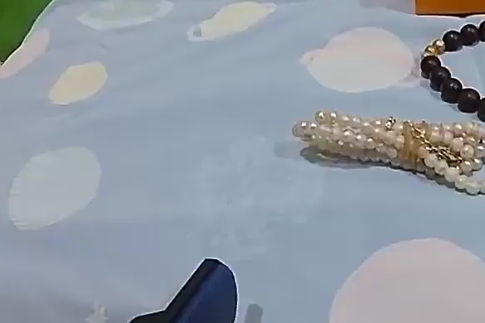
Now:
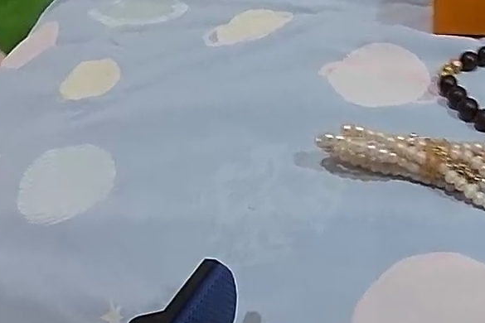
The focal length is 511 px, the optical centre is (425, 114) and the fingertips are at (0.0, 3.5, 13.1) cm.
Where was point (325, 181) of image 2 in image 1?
[305, 171]
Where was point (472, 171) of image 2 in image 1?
[453, 153]
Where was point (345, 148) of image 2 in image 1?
[322, 136]
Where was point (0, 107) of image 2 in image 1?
out of view
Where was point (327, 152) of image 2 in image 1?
[305, 141]
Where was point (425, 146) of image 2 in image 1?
[403, 129]
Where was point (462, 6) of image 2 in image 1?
out of view
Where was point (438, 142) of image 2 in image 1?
[417, 125]
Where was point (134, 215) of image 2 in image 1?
[120, 216]
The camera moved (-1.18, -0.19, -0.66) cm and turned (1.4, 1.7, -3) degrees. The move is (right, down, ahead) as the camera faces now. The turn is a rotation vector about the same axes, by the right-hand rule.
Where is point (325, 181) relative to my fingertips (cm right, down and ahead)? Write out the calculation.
Same point in image 1: (305, 171)
Lens distortion: small
With the camera's turn undone = (305, 171) rotated by (-1.4, -1.7, 3) degrees = (285, 177)
Shift in x = 285 - 325 = -40 px
Pixels from centre = 285 - 425 = -140 px
Depth = (focal length · move right - pixels from centre · move ahead) / shift = (511 · (-1.18) - (-140) · (-0.66)) / (-40) = (-602.98 - 92.4) / (-40) = -695.38 / (-40) = 17.4 cm
Right of the camera = (x - centre x) · depth / focal length = (325 - 425) · 17.4 / 511 = -3.4 cm
Down from the camera = (y - centre y) · depth / focal length = (181 - 114) · 17.4 / 511 = 2.3 cm
Offset = (right, down, depth) - fingertips = (-3.4, 2.3, 17.4) - (0.0, 3.5, 13.1) = (-3.4, -1.2, 4.3) cm
Would closing now pinch that exact spot? no
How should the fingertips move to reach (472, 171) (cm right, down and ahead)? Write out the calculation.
Same point in image 1: (453, 153)
Lens distortion: small
With the camera's turn undone = (453, 153) rotated by (-1.4, -1.7, 3) degrees = (435, 167)
Shift in x = 435 - 472 = -37 px
Pixels from centre = 435 - 425 = 10 px
Depth = (focal length · move right - pixels from centre · move ahead) / shift = (511 · (-1.18) - 10 · (-0.66)) / (-37) = (-602.98 - (-6.6)) / (-37) = -596.38 / (-37) = 16.1 cm
Right of the camera = (x - centre x) · depth / focal length = (472 - 425) · 16.1 / 511 = 1.5 cm
Down from the camera = (y - centre y) · depth / focal length = (171 - 114) · 16.1 / 511 = 1.8 cm
Offset = (right, down, depth) - fingertips = (1.5, 1.8, 16.1) - (0.0, 3.5, 13.1) = (1.5, -1.7, 3.0) cm
Would closing now pinch that exact spot? no
